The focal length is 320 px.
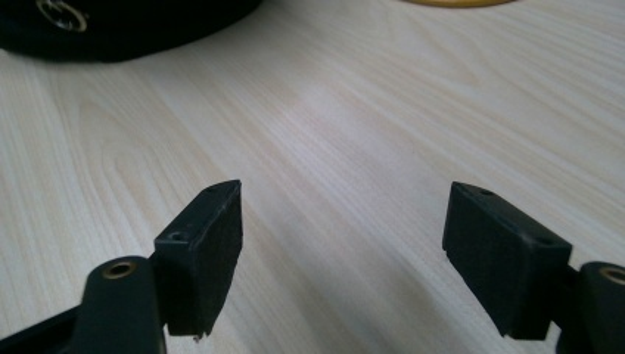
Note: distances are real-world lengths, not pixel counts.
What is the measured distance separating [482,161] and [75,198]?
0.633 feet

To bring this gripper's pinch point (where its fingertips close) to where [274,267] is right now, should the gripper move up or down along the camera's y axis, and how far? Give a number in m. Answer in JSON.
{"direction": "down", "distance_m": 0.030}

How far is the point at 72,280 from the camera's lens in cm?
13.3

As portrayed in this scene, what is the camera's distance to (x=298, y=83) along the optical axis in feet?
0.594

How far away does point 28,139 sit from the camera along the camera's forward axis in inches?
6.96

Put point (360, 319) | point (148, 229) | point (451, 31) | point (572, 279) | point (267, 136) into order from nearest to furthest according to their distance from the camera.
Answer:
point (572, 279)
point (360, 319)
point (148, 229)
point (267, 136)
point (451, 31)

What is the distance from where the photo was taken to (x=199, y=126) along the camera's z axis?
171 mm

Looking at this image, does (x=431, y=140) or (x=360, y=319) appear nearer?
(x=360, y=319)

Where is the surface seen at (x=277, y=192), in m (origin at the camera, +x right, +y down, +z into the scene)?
(-0.016, 0.007, 0.146)

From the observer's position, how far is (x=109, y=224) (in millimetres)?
145

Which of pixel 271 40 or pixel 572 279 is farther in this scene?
pixel 271 40

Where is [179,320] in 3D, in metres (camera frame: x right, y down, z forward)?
(-0.028, 0.030, 0.067)

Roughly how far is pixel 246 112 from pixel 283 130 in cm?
2.5

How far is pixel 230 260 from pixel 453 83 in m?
0.148

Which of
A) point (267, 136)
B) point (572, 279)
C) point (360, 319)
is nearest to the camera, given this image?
point (572, 279)

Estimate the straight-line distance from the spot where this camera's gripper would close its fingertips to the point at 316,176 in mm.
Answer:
38

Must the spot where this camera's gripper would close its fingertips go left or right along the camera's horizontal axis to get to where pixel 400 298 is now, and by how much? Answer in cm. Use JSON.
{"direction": "right", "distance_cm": 2.4}

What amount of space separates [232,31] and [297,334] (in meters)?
0.186

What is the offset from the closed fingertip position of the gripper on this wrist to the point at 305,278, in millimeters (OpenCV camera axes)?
(-11, 33, 13)

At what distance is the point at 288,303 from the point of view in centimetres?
12.2

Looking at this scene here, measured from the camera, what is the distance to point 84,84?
196 mm

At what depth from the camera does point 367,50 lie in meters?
0.190

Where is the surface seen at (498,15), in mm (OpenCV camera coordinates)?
(115, -99, 195)

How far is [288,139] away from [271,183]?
0.026 metres

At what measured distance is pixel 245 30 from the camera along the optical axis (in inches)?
8.30

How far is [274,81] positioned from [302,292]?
0.117 metres
